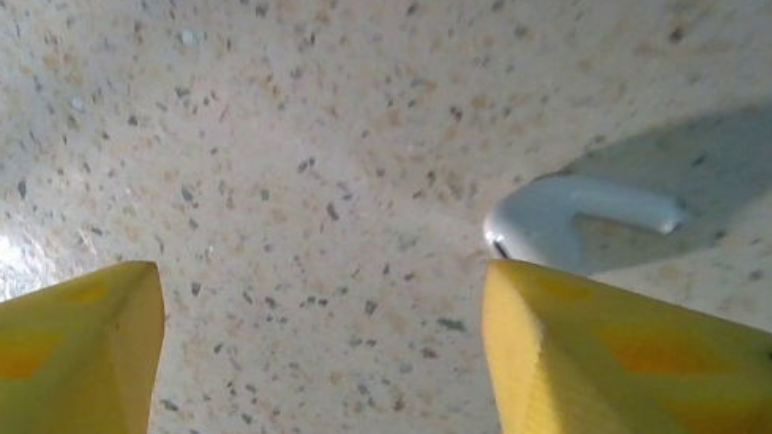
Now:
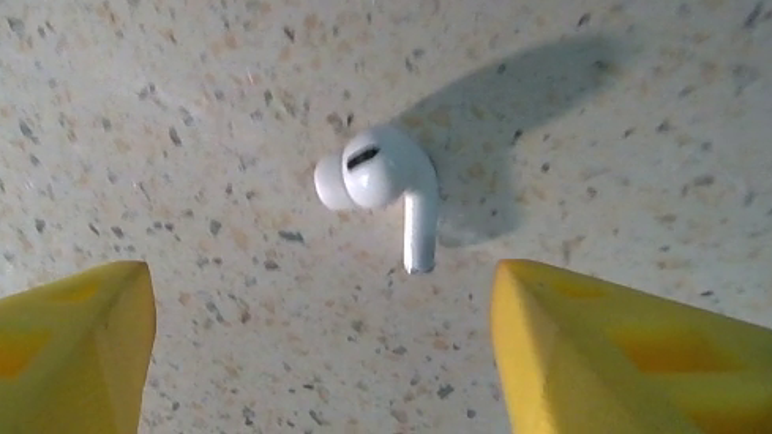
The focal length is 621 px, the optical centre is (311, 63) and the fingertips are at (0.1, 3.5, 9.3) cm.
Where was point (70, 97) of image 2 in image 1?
[230, 165]
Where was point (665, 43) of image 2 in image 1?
out of view
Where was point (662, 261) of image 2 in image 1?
out of view
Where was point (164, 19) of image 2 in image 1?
[327, 94]
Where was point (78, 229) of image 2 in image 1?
[231, 296]
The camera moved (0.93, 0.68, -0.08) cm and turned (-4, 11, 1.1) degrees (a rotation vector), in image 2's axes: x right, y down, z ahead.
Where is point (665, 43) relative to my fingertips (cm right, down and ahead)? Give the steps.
In image 1: out of view, so can't triangulate
Estimated depth ≈ 11.0 cm
Right of the camera = (x − centre x) × depth ÷ focal length = (665 − 311) × 11.0 ÷ 621 = 6.3 cm
Down from the camera = (y − centre y) × depth ÷ focal length = (43 − 63) × 11.0 ÷ 621 = -0.4 cm
Offset = (right, down, depth) − fingertips = (6.3, -0.4, 11.0) − (0.1, 3.5, 9.3) = (6.2, -3.9, 1.7) cm
Between the fingers? no
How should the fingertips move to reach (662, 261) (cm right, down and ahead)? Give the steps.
In image 1: out of view, so can't triangulate
Estimated depth ≈ 11.8 cm
Right of the camera = (x − centre x) × depth ÷ focal length = (662 − 311) × 11.8 ÷ 621 = 6.7 cm
Down from the camera = (y − centre y) × depth ÷ focal length = (261 − 63) × 11.8 ÷ 621 = 3.8 cm
Offset = (right, down, depth) − fingertips = (6.7, 3.8, 11.8) − (0.1, 3.5, 9.3) = (6.6, 0.3, 2.5) cm
Between the fingers? no
